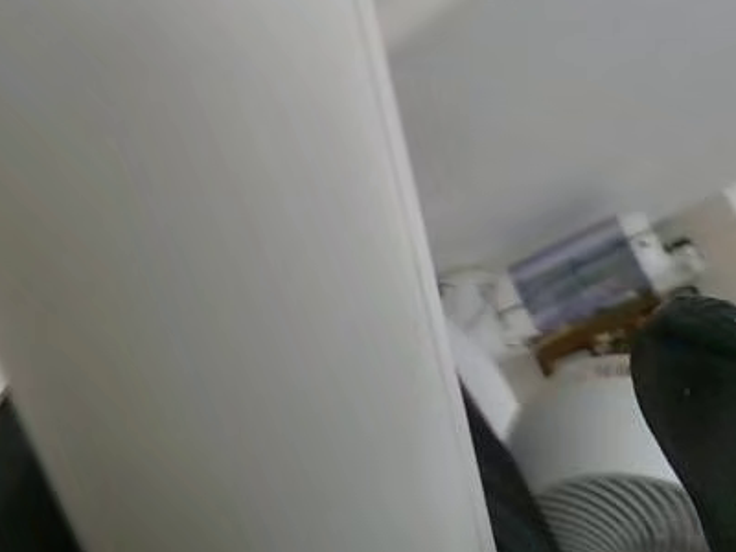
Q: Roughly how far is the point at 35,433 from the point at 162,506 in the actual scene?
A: 0.012 m.
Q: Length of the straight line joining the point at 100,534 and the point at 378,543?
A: 0.023 m.
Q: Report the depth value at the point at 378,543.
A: 0.062 m.
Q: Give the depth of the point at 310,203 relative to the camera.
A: 0.056 m.
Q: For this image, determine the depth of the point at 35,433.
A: 0.061 m.
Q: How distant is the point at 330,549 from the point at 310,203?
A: 0.028 m.
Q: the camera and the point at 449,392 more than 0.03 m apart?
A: Yes.
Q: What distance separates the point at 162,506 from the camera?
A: 0.059 m.
